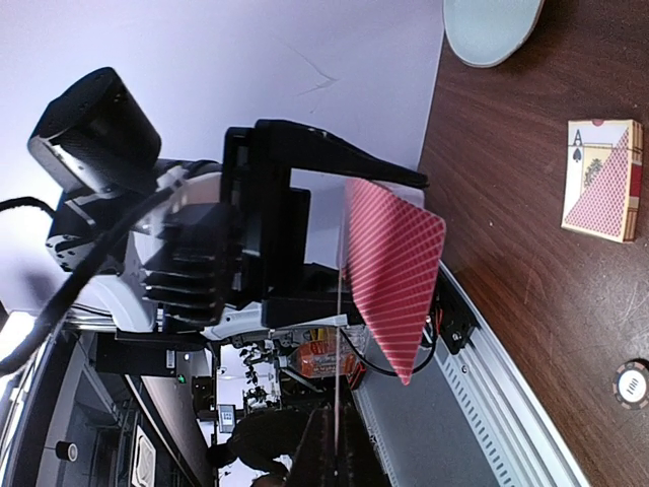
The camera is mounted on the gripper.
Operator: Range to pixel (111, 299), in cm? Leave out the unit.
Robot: 31.4
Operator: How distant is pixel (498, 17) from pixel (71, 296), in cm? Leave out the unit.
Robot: 43.9
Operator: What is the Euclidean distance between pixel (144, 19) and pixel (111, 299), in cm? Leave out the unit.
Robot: 39.8
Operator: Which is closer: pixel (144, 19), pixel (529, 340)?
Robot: pixel (529, 340)
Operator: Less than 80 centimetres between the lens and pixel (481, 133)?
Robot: Yes
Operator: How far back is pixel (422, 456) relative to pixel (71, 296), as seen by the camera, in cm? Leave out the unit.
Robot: 42.6
